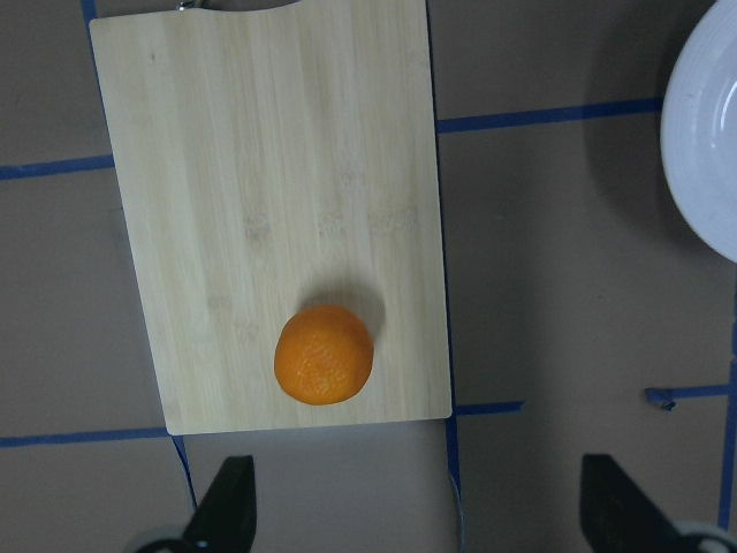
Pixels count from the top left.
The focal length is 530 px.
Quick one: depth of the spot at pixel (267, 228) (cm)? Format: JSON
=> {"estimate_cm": 40}
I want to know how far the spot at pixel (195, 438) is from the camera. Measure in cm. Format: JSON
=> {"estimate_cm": 46}
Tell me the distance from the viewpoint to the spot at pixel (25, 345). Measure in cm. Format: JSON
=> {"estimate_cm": 44}
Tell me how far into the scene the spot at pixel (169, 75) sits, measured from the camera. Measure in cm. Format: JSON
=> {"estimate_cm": 37}
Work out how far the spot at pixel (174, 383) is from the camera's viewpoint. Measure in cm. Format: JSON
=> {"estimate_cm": 43}
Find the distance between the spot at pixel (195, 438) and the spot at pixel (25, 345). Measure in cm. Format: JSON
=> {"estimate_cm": 16}
